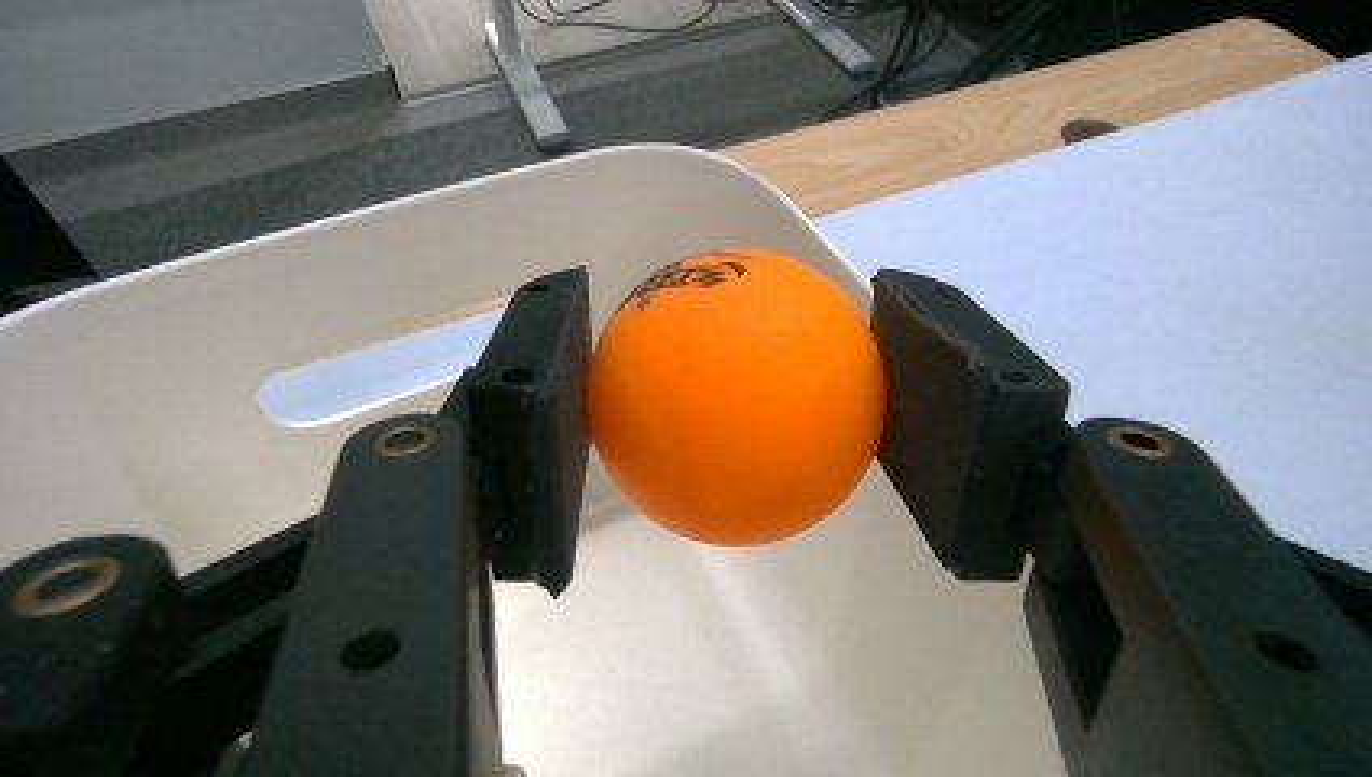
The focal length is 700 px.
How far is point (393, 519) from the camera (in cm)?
6.3
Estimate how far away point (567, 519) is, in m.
0.09
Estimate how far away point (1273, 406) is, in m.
0.31
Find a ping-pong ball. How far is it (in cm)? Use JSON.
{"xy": [736, 380], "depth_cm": 9.3}
